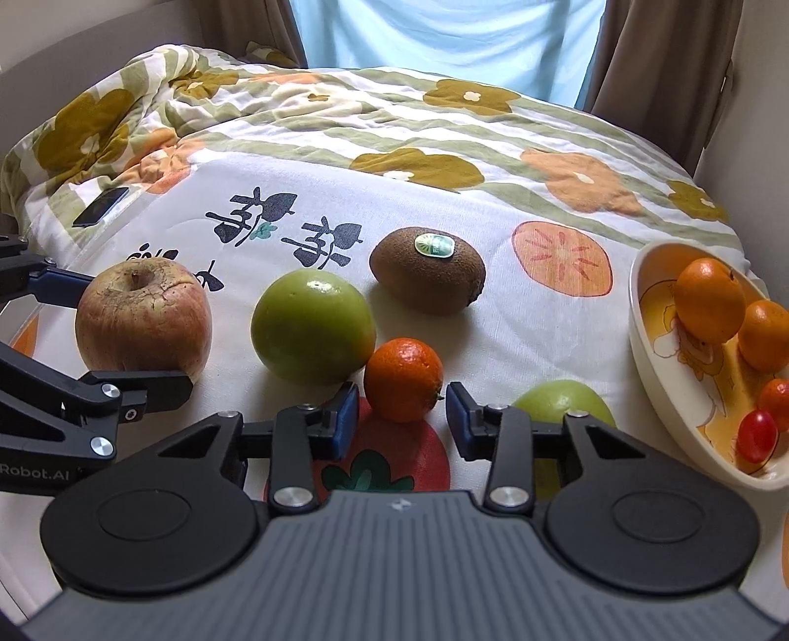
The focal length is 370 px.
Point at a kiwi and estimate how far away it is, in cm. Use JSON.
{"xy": [437, 286], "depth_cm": 18.6}
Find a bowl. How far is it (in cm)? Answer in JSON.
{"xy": [702, 388], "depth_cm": 17.1}
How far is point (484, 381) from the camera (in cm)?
18.0
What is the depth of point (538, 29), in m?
1.047
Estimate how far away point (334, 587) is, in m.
0.037
